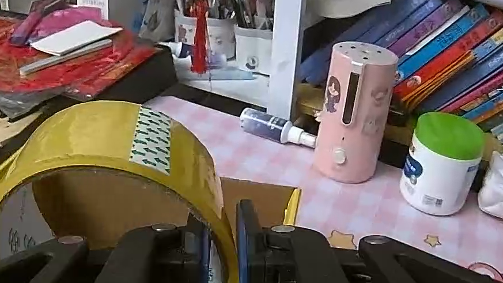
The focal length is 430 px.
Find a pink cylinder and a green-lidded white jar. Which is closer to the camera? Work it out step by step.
Pink cylinder: at (356, 116), depth ~ 47.5 cm
Green-lidded white jar: at (442, 161), depth ~ 42.4 cm
Comparison: 42.4 < 47.5
Closer: green-lidded white jar
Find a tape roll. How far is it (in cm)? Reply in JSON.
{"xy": [96, 139], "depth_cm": 11.2}
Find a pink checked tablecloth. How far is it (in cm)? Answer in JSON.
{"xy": [378, 202], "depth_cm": 48.1}
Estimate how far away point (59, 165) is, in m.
0.10
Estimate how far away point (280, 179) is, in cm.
51.9
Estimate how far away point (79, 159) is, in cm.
10.5
